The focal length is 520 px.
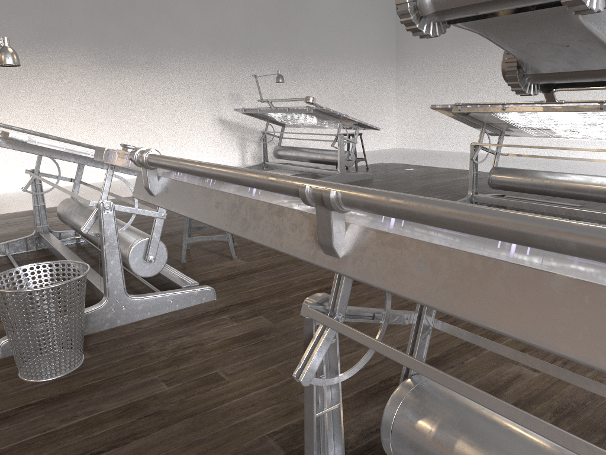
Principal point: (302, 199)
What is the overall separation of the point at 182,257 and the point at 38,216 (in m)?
1.22

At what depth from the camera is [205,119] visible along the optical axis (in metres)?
7.97

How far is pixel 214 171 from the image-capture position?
1.71ft

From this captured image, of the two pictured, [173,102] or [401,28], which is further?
[401,28]

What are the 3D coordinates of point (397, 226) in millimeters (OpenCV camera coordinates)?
(64, 18, 353)

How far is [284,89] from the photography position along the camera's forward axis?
8747mm

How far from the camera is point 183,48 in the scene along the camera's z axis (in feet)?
25.0

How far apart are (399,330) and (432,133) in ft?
25.9

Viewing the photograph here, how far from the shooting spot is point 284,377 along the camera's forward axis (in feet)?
6.24

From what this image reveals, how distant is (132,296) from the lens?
2423 millimetres

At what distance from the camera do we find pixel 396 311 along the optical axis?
3.89 ft

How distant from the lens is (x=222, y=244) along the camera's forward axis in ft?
12.2

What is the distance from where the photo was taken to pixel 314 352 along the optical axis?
1018 millimetres

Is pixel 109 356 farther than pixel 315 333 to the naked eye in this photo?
Yes

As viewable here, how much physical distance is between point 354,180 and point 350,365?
4516mm

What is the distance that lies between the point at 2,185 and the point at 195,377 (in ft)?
18.7

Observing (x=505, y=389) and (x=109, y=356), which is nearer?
(x=505, y=389)

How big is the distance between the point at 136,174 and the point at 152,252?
379mm

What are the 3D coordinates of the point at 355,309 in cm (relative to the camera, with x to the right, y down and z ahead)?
(11, 23, 109)

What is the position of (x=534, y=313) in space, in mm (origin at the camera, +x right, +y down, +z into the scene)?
(120, 59, 273)

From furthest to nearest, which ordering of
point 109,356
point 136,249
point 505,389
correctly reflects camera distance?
point 136,249 > point 109,356 > point 505,389

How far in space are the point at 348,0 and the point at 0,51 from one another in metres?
7.44

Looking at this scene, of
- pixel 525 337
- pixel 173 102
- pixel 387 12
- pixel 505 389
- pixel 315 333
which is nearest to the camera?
pixel 525 337
